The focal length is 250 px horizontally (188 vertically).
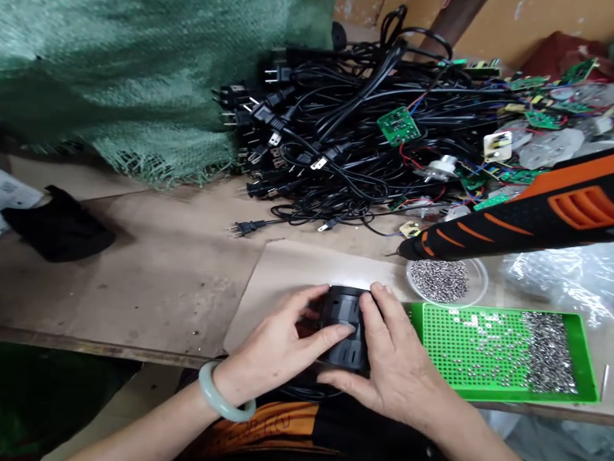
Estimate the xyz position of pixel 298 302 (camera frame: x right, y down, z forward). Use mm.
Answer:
(-9, 105, 258)

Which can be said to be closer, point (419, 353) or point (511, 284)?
point (419, 353)

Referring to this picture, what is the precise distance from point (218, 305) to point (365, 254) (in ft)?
0.753

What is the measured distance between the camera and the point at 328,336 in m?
0.233

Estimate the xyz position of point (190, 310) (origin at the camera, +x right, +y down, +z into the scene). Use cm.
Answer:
(-15.1, 13.9, 31.1)

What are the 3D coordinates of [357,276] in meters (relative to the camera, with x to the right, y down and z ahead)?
(0.075, 0.091, 0.352)

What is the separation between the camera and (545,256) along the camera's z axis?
0.314 meters

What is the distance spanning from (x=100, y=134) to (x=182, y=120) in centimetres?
9.2

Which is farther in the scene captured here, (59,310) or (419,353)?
(59,310)

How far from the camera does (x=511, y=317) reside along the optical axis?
34.5 centimetres

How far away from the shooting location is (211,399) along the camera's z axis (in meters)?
0.191

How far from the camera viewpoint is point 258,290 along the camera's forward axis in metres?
0.328

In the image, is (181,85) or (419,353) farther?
(181,85)

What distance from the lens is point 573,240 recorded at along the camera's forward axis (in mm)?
92

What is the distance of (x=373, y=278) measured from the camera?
0.355 metres

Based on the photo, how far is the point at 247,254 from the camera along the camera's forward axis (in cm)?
34.9

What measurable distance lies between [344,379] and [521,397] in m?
0.293

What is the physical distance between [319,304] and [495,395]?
29.3cm

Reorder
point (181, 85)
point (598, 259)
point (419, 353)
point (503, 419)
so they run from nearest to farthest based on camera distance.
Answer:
point (419, 353), point (181, 85), point (598, 259), point (503, 419)

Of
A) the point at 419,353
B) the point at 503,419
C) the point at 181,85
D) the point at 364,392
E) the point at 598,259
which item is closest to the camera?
the point at 364,392

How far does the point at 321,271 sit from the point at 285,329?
0.452 feet

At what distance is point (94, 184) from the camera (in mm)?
374

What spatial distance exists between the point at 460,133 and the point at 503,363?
43.5cm
